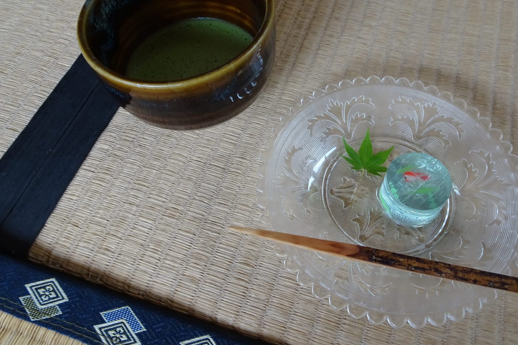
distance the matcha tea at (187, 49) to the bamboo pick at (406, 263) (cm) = 19.8
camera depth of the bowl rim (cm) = 26.8
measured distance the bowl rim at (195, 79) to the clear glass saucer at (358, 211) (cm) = 12.8
